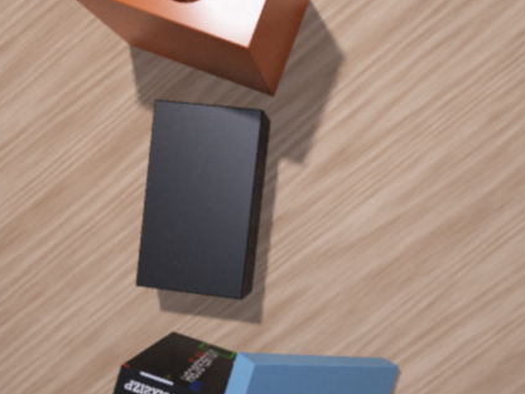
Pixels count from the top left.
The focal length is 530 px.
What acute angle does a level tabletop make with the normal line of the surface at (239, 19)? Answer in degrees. 90 degrees
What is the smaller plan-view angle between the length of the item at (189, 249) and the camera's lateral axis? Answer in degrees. 83 degrees
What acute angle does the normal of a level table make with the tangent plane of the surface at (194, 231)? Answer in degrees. 90 degrees
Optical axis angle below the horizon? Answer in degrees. 81 degrees
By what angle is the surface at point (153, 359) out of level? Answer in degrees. 90 degrees
